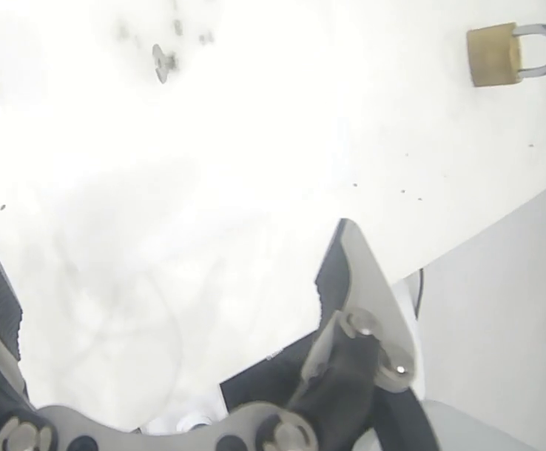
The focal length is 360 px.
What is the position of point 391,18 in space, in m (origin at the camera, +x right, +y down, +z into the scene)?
(0.083, -0.147, 0.268)

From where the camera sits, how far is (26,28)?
145 mm

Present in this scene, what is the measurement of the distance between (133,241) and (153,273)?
0.026m

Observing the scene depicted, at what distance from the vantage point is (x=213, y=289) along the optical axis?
0.801 feet

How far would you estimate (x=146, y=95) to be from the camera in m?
0.186

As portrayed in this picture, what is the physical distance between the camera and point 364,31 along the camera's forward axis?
0.258 meters

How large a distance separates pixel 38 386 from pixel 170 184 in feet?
0.499

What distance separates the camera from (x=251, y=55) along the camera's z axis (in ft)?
0.706

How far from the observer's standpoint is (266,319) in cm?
27.6

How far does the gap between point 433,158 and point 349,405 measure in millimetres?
286

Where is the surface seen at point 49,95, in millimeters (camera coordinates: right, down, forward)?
(-113, -68, 158)

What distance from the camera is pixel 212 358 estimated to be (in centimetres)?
25.9

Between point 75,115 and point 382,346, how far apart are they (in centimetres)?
17.2

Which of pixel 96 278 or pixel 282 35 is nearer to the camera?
pixel 96 278

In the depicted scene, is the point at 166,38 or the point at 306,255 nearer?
the point at 166,38

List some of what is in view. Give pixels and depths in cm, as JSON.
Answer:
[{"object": "small silver key", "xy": [163, 64], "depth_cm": 18.7}, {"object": "brass padlock", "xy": [509, 54], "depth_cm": 29.6}]

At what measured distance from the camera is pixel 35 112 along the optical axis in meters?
0.157
